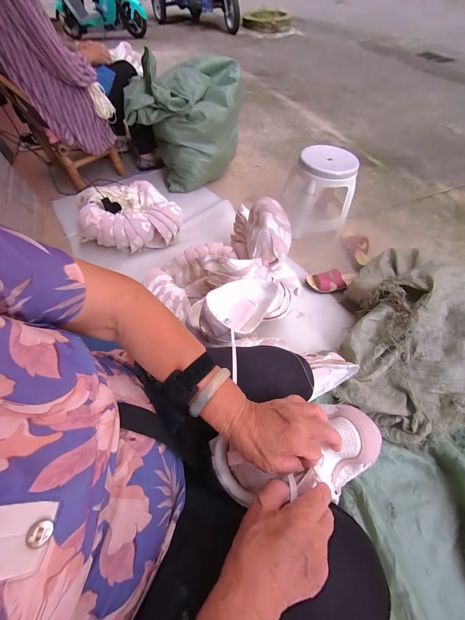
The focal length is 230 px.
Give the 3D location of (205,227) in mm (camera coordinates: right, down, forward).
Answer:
(-136, -412, 1121)

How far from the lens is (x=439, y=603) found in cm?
49.2

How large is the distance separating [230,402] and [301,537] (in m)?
0.125

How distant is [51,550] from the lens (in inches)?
5.50

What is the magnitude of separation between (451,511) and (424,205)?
1400mm

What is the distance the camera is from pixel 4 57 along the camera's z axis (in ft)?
2.734

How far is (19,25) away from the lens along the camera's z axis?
30.35 inches

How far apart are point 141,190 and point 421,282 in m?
1.112

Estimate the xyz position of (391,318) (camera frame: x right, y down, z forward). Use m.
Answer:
(0.517, 0.028, 0.732)

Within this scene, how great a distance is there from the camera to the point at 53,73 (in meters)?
0.881

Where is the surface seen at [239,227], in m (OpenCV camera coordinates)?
(0.028, -0.323, 0.891)

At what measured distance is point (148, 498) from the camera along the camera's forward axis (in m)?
0.233

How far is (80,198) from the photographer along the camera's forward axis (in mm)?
1038

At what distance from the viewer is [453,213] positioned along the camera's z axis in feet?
4.047

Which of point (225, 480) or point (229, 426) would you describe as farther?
point (225, 480)

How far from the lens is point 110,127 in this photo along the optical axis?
111.6cm

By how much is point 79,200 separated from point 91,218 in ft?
0.837

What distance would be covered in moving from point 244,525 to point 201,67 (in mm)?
1633

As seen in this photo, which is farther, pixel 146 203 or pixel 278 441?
pixel 146 203

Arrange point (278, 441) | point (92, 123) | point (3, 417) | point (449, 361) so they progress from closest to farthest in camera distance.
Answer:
point (3, 417), point (278, 441), point (449, 361), point (92, 123)

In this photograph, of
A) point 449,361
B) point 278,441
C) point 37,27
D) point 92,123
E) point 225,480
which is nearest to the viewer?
point 278,441

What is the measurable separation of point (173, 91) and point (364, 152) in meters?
1.374

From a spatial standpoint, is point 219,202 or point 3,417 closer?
point 3,417
